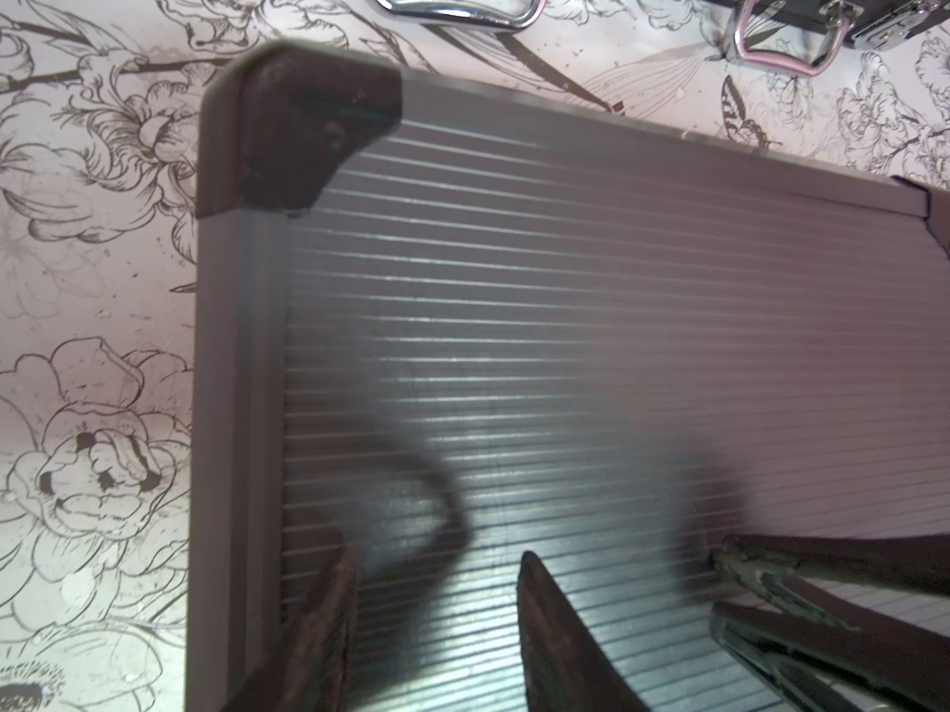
Depth aside, aligning with the handle at pixel (787, 65) needs a move of 25.9 centimeters to the right and 12.6 centimeters up.
To be level with the handle at pixel (787, 65), the gripper must still advance 29.0 centimeters.
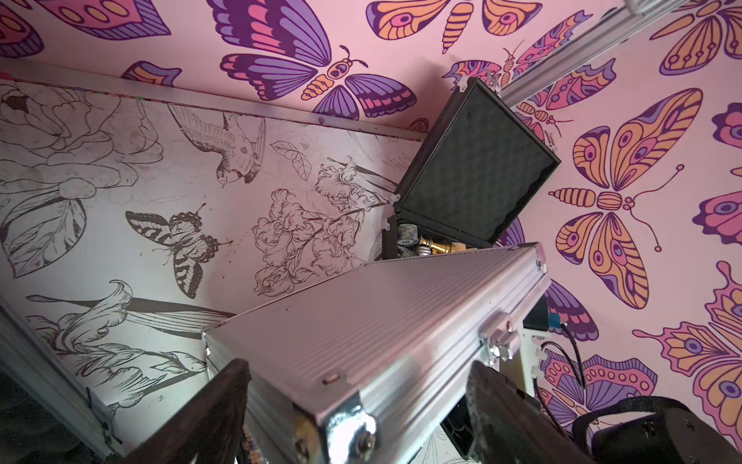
To be level with the dark lid at pixel (480, 166), the gripper must still advance 38.3 centimeters.
